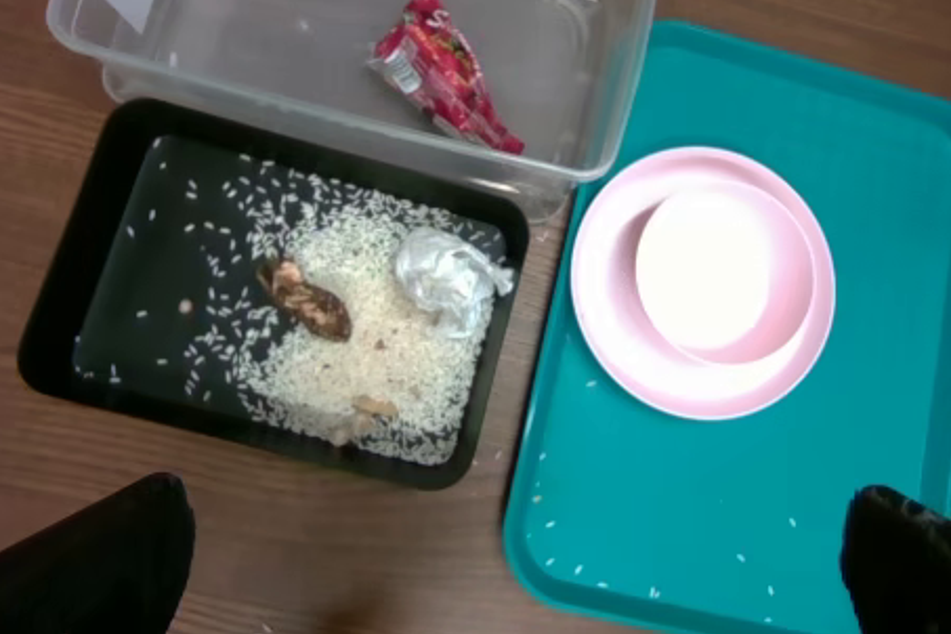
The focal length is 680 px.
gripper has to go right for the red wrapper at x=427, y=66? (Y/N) N
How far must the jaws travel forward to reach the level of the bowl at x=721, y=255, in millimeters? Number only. 360
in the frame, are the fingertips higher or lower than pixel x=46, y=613 higher
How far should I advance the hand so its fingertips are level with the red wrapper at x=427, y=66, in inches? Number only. 15.7
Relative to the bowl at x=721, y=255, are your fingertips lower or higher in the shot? lower
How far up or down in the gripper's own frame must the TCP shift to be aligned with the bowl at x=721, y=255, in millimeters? 127 down
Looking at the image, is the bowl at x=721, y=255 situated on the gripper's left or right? right
